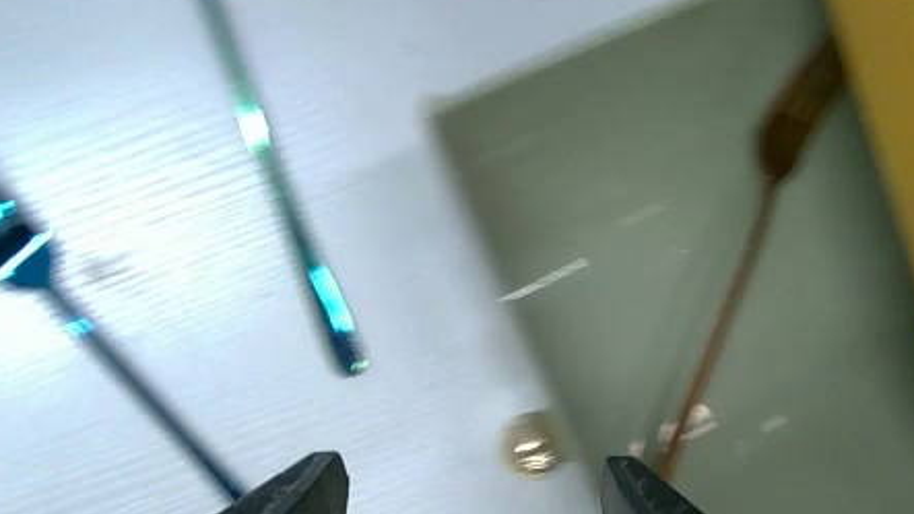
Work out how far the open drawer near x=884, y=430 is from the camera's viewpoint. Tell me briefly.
34.4 centimeters, roughly.
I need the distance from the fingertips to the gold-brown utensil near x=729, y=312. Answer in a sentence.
The gap is 21.0 centimeters.
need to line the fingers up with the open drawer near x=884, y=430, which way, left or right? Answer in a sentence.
Pretty sure it's right.
